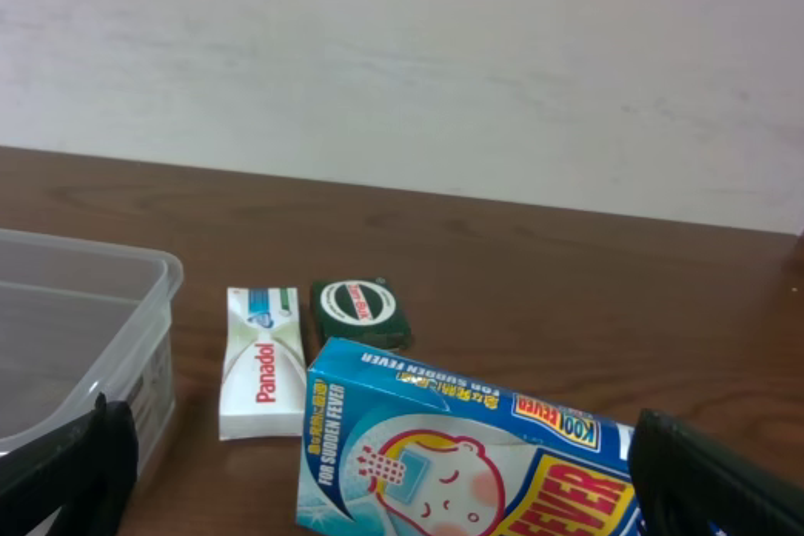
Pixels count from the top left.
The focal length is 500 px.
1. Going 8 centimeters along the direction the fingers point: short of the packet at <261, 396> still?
Yes
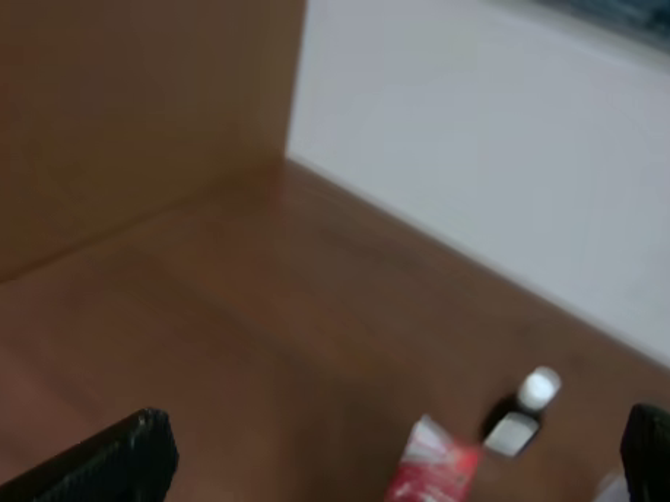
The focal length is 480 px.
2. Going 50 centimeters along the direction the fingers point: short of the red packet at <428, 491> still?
No
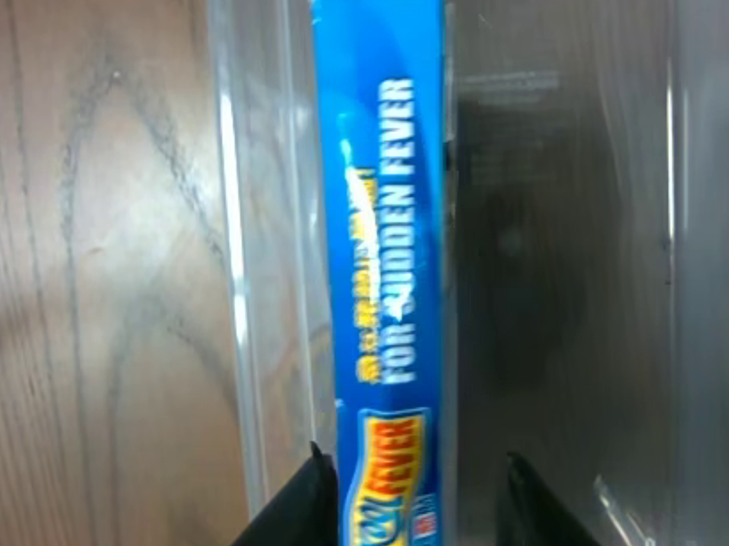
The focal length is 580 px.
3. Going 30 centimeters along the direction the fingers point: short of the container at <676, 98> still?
No
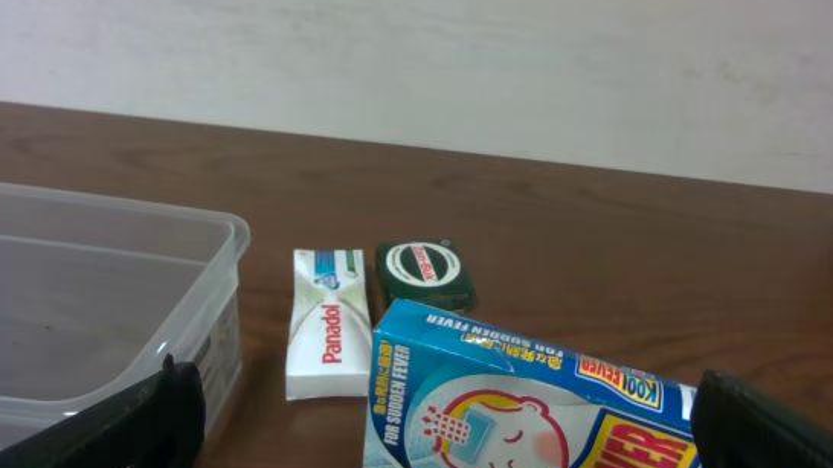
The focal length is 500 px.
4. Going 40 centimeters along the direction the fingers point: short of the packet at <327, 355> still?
No
